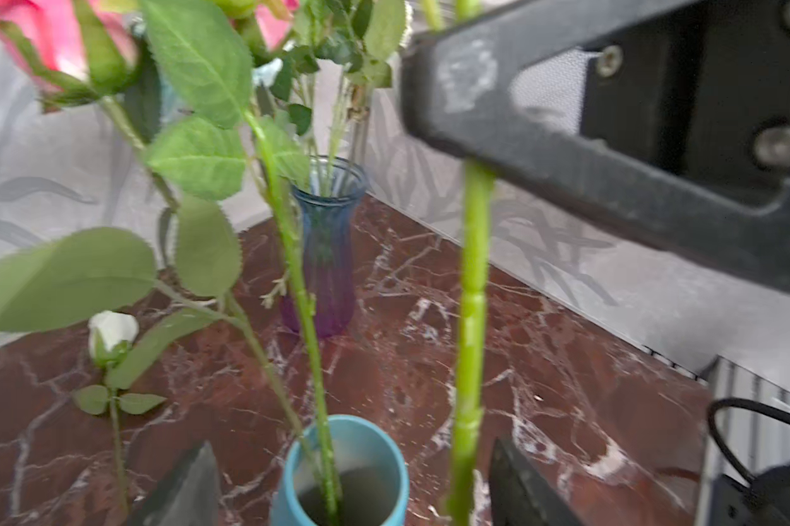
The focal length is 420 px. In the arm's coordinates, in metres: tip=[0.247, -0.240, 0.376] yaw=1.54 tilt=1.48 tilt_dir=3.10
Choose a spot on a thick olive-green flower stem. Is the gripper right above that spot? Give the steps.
Thick olive-green flower stem: at (276, 186)
Spot straight below the gripper: below the image
Gap right in the image ≈ -0.034 m
Gap up in the image ≈ 0.132 m
Image right, in the arm's axes = (cos(yaw), sin(yaw)) = (cos(1.54), sin(1.54)) = (0.031, 1.000)
Image up, in the arm's axes = (-sin(yaw), cos(yaw)) = (-1.000, 0.031)
Move = gap right · image right + gap up · image up = -0.034 · (0.031, 1.000) + 0.132 · (-1.000, 0.031) = (-0.133, -0.030) m
Target = tip + move = (0.247, -0.240) + (-0.133, -0.030) = (0.114, -0.270) m
Distance to move = √((-0.133)² + (-0.030)²) = 0.136 m
Lined up (within 0.02 m)? 0.136 ≥ 0.02, so no
